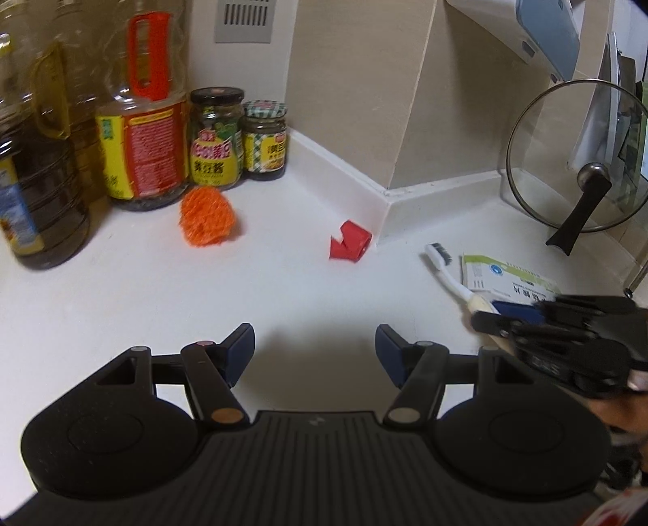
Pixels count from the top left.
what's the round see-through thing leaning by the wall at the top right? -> a glass pot lid
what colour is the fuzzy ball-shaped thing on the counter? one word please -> orange
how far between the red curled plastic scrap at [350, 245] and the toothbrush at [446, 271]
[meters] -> Approx. 0.103 meters
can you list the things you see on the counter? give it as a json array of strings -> ["bottles", "jars", "orange scrubber", "red scrap", "toothbrush", "green and white packet", "glass lid"]
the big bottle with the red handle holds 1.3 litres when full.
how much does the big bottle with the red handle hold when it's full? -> it holds 1.3 litres when full.
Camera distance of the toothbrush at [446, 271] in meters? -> Approx. 0.287 meters
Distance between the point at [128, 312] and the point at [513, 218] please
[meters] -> Approx. 0.573 meters
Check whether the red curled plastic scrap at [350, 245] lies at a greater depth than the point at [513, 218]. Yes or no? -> No
